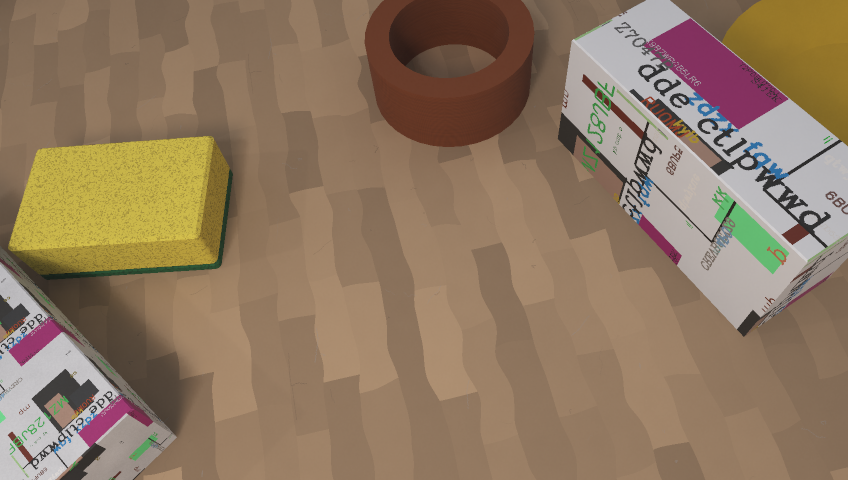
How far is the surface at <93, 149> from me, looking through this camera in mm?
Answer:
428mm
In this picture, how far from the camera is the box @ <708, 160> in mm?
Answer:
333mm
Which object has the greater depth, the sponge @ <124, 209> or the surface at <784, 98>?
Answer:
the sponge @ <124, 209>
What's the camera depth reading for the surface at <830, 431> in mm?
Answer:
352mm
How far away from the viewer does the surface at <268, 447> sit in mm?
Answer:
370mm
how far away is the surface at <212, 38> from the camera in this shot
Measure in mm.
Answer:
525mm
